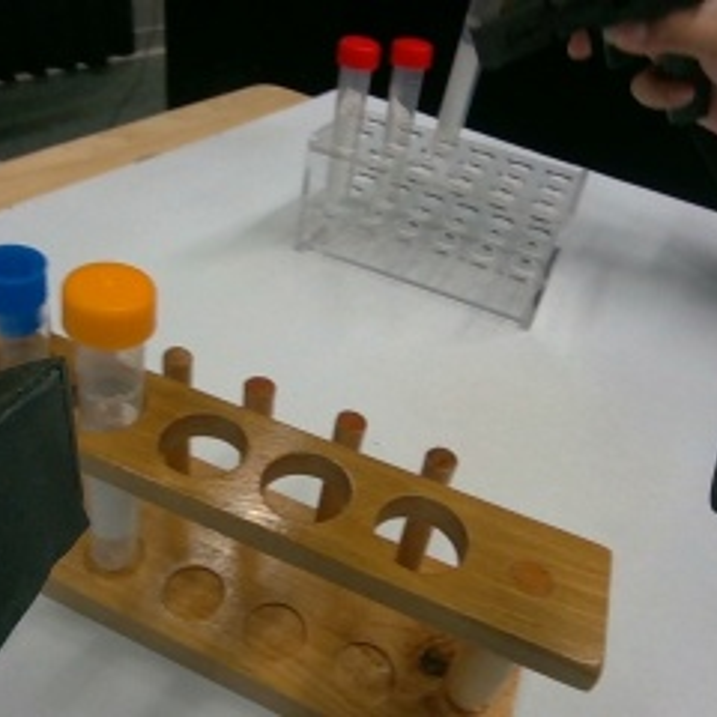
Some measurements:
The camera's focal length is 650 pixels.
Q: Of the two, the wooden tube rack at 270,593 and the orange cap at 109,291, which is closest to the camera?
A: orange cap
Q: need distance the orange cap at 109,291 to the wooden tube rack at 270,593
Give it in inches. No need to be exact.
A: 5
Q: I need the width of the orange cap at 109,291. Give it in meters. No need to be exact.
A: 0.02
